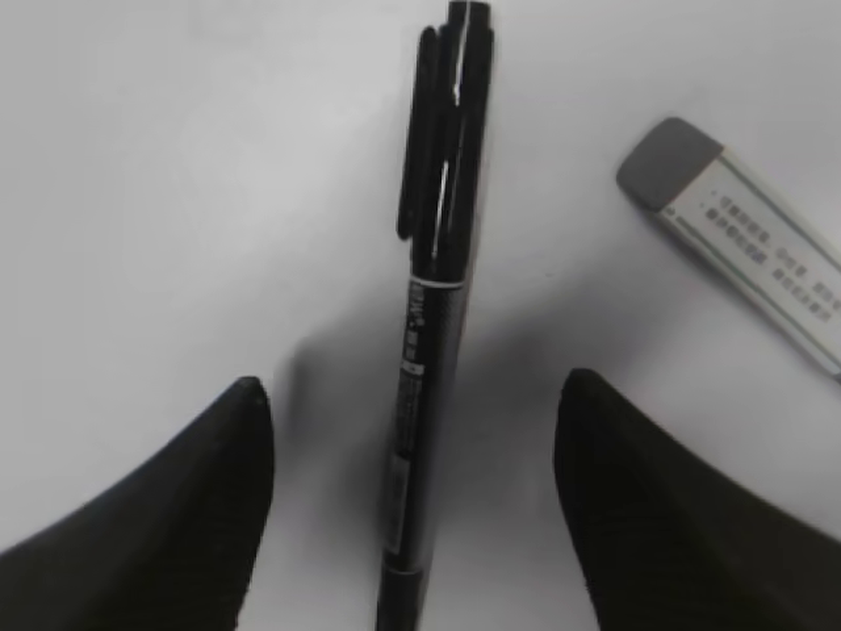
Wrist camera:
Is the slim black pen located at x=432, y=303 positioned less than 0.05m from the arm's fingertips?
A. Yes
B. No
A. Yes
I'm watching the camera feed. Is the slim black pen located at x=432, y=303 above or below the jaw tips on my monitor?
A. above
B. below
A. above
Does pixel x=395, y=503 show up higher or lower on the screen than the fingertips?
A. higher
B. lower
B. lower
